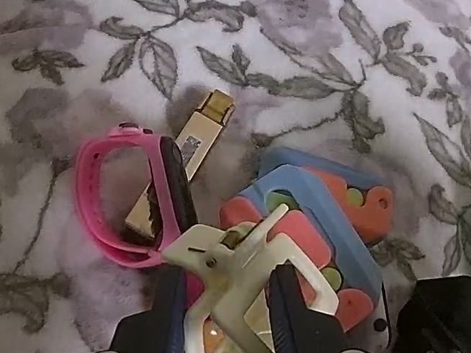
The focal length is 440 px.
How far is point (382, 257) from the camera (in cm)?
21.5
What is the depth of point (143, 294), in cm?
18.6
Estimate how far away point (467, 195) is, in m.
0.243
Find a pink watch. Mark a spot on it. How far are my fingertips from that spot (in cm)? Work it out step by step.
Where the fingertips would meet: at (222, 280), depth ≈ 13.1 cm
Pink watch: at (171, 199), depth ≈ 16.7 cm
Ahead = object depth − fingertip depth = 16.7 − 13.1 = 3.6 cm
Right of the fingertips ≈ -1.9 cm
Down from the fingertips ≈ -2.2 cm
Total distance = √(ahead² + right² + down²) = √(3.6² + (-1.9)² + (-2.2)²) = 4.6 cm
